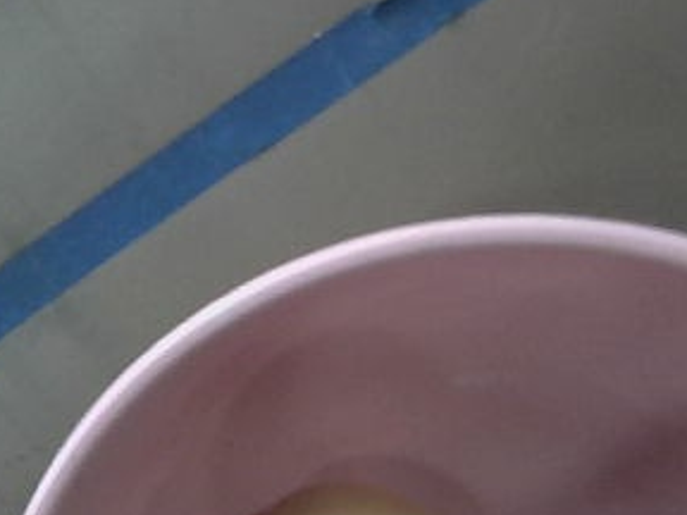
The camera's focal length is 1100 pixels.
the point at 232,98 depth estimate:
7.2 inches.
farther item, the point at 535,408 vs the point at 661,258:
The point at 535,408.
the point at 110,94 distance from lens:
7.2 inches.
the point at 337,194 depth value:
7.2 inches.
the point at 232,98–the point at 311,67 distance:
0.5 inches.
distance the point at 535,408 to the point at 661,258:
2.3 inches.
the point at 337,194 / the point at 110,94 distance:
1.6 inches.
